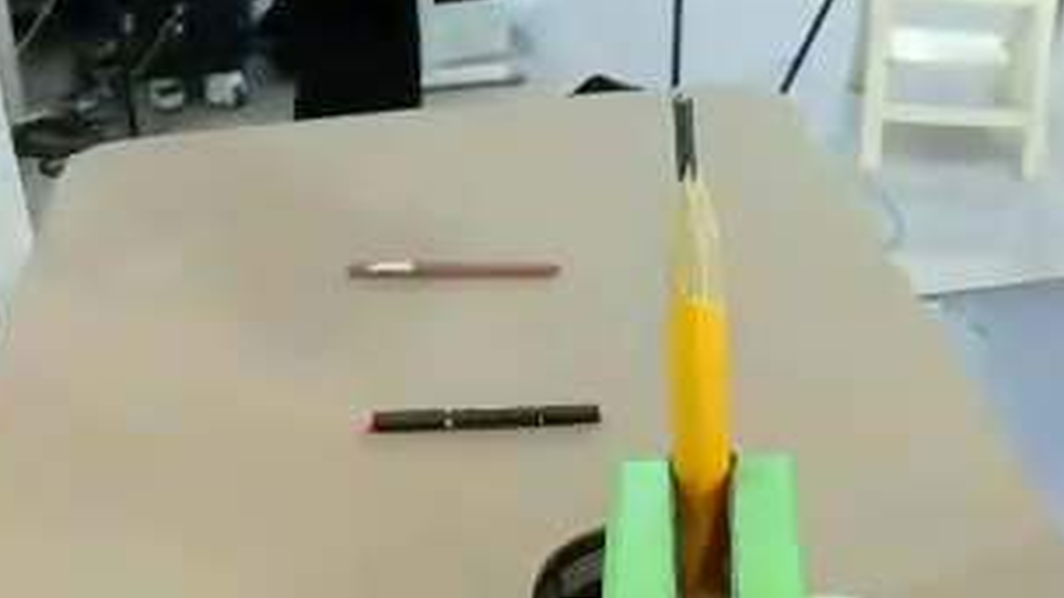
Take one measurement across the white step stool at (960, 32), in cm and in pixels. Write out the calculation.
Actual size ≈ 44.6 cm
Edges: (863, 24), (1055, 40)
Apparent size = √((1055 - 863)² + (40 - 24)²) = 193 px
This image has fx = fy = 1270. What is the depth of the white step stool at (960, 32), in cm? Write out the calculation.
Distance = focal length × actual size / apparent size = 1270 × 44.6 / 193 = 293.5 cm
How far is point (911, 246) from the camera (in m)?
2.597
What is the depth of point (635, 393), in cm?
72.8
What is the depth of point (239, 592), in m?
0.581
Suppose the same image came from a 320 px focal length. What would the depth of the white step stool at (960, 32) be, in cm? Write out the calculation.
Distance = focal length × actual size / apparent size = 320 × 44.6 / 193 = 73.9 cm
